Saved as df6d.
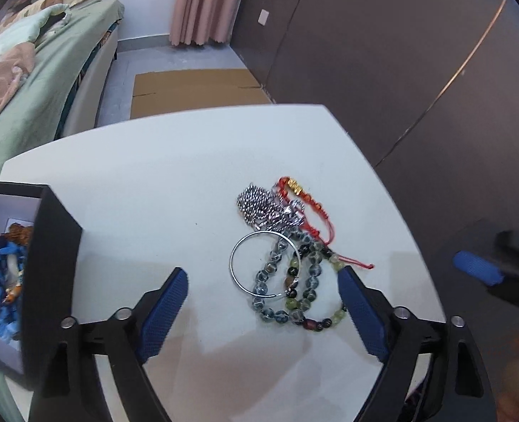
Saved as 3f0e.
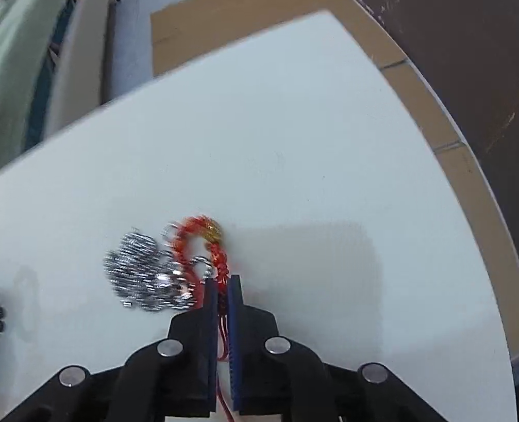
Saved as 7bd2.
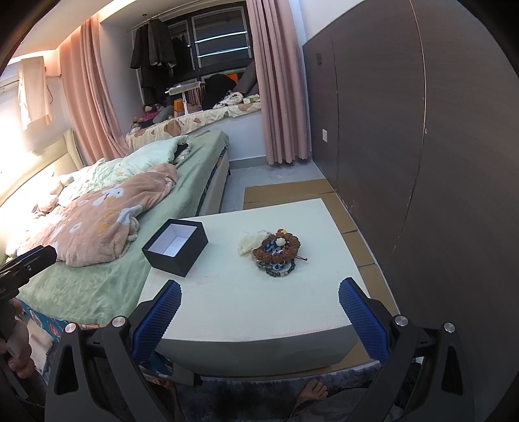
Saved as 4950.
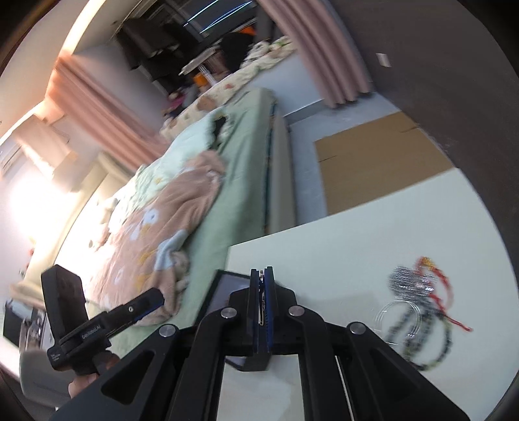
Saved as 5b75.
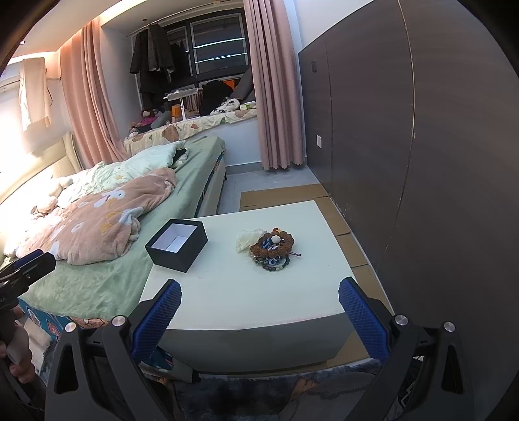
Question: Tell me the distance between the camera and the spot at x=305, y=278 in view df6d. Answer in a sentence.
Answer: The distance between the lens and the spot at x=305, y=278 in view df6d is 0.161 meters.

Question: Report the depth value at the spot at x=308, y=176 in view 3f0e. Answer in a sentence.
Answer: The camera is separated from the spot at x=308, y=176 in view 3f0e by 0.153 meters.

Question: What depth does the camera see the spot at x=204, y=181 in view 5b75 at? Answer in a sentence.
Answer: The spot at x=204, y=181 in view 5b75 lies at roughly 1.083 meters from the camera.

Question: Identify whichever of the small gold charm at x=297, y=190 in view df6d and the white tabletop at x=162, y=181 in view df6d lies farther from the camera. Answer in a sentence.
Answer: Of the small gold charm at x=297, y=190 in view df6d and the white tabletop at x=162, y=181 in view df6d, the one sitting further away is the small gold charm.

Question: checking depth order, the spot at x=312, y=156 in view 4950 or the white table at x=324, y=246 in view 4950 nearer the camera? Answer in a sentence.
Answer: Of the spot at x=312, y=156 in view 4950 and the white table at x=324, y=246 in view 4950, the shallower in depth is the white table at x=324, y=246 in view 4950.

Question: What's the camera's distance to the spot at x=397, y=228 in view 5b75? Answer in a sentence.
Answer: Along the camera's viewing axis, the spot at x=397, y=228 in view 5b75 is 0.651 meters out.

